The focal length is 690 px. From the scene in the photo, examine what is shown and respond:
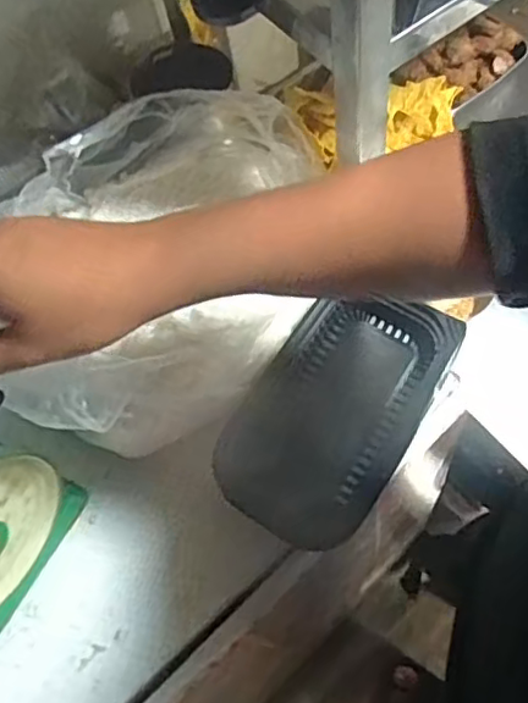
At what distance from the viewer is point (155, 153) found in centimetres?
67.6

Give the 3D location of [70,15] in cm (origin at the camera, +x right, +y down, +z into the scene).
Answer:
(-20.0, -35.8, 71.6)

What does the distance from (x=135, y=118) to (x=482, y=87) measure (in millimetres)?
508

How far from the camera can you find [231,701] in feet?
4.675

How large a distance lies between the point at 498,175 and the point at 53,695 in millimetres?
524

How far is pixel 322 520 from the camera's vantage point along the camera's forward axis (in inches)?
23.47

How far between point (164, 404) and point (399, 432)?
199 millimetres

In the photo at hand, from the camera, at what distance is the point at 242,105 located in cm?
58.7

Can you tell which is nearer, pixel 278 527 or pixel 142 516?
pixel 278 527

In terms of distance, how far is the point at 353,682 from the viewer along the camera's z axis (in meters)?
1.422

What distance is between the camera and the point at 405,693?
4.565 feet

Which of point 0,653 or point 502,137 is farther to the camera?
point 0,653

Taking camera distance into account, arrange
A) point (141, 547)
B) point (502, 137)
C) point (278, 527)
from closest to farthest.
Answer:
1. point (502, 137)
2. point (278, 527)
3. point (141, 547)

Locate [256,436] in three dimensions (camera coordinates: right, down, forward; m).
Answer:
(0.000, 0.064, 0.623)

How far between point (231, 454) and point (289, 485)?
5.4 cm

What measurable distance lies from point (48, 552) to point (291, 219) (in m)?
0.412

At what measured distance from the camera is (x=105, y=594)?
0.643 m

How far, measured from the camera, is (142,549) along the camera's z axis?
656mm

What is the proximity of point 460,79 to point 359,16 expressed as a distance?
519 millimetres

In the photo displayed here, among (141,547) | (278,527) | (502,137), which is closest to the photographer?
(502,137)

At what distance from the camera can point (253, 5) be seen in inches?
20.28

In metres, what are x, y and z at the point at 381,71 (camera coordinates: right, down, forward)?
(0.086, -0.206, 0.468)
